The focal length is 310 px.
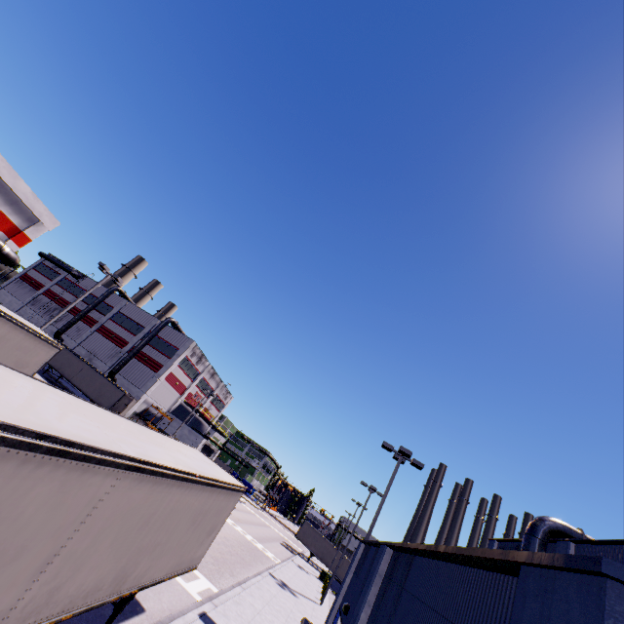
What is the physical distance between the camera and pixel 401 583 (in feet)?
19.6

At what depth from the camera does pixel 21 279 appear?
59625mm

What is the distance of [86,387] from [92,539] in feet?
131

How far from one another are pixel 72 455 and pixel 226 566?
20203 millimetres

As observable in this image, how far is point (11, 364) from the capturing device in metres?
14.2

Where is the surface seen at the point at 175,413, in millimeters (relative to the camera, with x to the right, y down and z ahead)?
(-23323, 17471, 53500)

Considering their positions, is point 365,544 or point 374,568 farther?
point 365,544

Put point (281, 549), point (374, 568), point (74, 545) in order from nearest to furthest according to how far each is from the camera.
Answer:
point (74, 545) < point (374, 568) < point (281, 549)

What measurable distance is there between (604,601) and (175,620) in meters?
12.7

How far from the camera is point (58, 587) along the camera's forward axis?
5.11 m

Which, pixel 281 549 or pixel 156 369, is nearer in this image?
pixel 281 549

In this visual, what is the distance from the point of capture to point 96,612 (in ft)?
26.7

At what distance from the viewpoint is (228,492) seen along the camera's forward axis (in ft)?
33.9

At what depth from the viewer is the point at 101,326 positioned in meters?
52.2

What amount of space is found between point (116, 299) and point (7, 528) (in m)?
60.4

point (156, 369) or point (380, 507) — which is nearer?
point (380, 507)

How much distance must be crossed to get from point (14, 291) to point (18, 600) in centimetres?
7437

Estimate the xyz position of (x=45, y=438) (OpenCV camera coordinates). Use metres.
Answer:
(-3.30, 1.56, 3.86)

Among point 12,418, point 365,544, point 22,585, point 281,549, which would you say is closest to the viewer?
point 12,418

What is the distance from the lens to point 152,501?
6516 mm

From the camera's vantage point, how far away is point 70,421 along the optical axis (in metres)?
5.03

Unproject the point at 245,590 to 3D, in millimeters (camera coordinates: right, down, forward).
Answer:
(-3532, 14721, 16500)

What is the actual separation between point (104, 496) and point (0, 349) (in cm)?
1322
